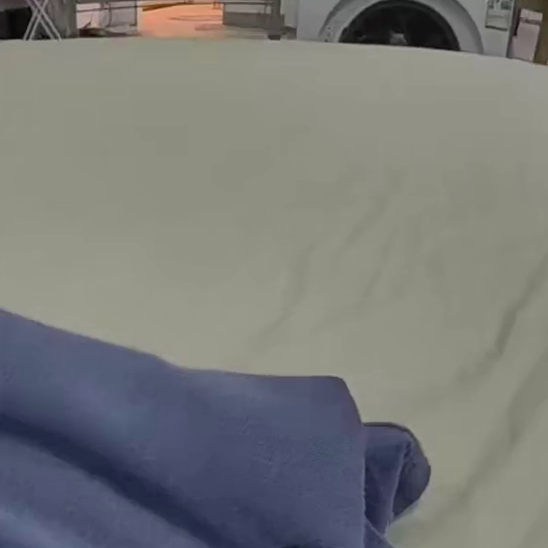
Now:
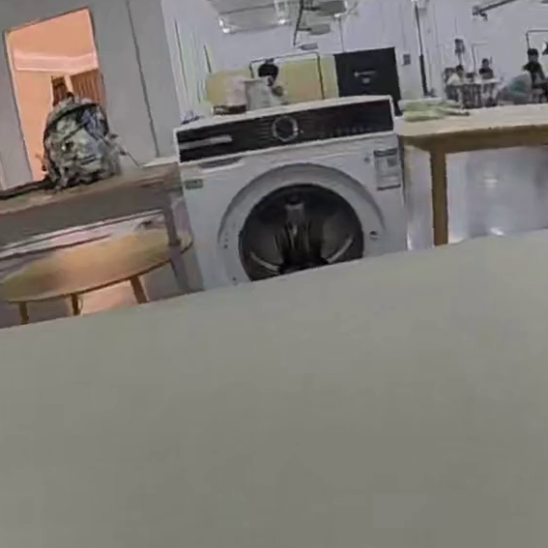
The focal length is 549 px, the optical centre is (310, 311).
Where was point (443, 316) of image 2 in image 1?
[526, 90]
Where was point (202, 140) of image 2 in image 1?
out of view
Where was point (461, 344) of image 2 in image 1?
[540, 103]
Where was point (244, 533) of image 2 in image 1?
[312, 126]
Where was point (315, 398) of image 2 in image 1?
[397, 91]
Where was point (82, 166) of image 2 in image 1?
out of view
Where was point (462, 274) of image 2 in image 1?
out of view
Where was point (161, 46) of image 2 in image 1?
out of view
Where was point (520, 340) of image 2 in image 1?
out of view
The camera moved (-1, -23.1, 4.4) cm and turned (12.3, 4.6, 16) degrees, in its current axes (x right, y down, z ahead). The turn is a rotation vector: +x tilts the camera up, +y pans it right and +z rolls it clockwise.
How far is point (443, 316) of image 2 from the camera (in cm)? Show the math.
In image 1: (526, 90)
Lens distortion: too large to triangulate
Estimated depth ≈ 74.6 cm
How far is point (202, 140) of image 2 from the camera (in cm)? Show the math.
In image 1: out of view, so can't triangulate
Estimated depth ≈ 137.9 cm
